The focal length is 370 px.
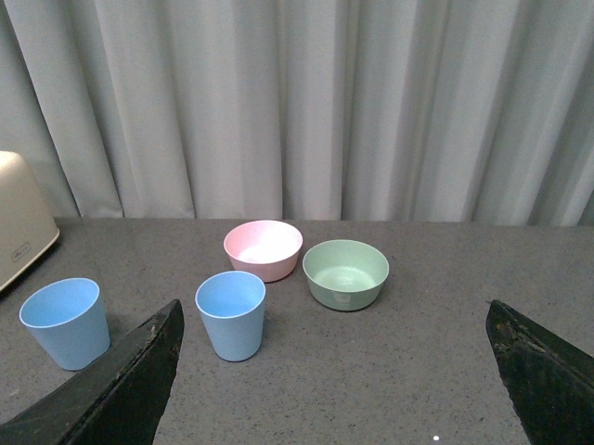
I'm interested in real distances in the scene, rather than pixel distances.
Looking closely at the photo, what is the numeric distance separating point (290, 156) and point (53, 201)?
0.470 m

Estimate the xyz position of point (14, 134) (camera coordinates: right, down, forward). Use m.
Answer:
(-0.486, -0.158, 0.628)

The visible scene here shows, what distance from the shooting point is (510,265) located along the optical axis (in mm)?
585

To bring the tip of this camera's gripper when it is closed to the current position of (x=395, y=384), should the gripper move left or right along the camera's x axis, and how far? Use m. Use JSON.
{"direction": "right", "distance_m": 0.099}

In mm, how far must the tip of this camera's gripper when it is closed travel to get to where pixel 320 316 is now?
401

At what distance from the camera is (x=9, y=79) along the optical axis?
580mm

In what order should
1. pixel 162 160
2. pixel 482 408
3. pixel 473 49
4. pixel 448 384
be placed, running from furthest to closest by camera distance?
pixel 162 160 → pixel 473 49 → pixel 448 384 → pixel 482 408

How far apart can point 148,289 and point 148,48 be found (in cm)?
36.0

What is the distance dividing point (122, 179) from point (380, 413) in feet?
1.957

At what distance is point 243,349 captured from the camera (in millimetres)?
411

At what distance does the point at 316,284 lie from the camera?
47.9cm

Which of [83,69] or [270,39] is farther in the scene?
[83,69]

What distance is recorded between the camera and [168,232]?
678 millimetres

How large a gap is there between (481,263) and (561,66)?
32.8 centimetres

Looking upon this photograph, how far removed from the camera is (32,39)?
535 millimetres

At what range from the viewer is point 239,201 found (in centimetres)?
70.4

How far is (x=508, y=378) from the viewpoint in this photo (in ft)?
0.296

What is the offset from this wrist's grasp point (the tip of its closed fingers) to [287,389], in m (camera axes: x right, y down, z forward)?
(-0.019, 0.152, 0.294)

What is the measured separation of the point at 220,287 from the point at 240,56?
0.345 m

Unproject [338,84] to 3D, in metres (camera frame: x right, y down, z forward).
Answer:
(0.064, -0.225, 0.584)

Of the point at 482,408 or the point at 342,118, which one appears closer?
the point at 482,408

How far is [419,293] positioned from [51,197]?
687 millimetres

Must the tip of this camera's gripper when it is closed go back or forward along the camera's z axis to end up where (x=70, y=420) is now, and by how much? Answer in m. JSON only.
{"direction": "back", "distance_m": 0.040}

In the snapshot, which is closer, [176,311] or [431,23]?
[176,311]

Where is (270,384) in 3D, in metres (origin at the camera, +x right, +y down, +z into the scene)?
(-0.029, 0.171, 0.400)

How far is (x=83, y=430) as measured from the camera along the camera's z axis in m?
0.061

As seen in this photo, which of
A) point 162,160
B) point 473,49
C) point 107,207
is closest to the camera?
point 473,49
